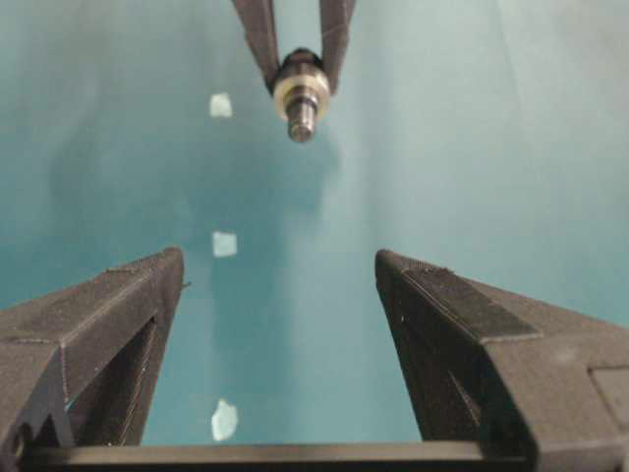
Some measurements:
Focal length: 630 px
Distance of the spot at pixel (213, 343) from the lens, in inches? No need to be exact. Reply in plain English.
The spot at pixel (213, 343) sits about 11 in away.
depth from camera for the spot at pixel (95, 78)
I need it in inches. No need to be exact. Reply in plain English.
Close to 13 in.
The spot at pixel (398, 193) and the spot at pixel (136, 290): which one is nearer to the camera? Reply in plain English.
Pretty sure it's the spot at pixel (136, 290).
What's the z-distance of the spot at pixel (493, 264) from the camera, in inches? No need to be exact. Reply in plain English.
About 12 in.
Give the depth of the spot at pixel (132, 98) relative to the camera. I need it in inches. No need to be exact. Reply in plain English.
The depth is 13 in.
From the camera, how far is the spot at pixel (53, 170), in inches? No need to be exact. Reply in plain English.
It's roughly 12 in from the lens.
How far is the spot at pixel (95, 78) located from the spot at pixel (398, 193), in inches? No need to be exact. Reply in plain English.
7 in
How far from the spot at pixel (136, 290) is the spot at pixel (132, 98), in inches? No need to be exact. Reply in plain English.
Estimated: 9 in.
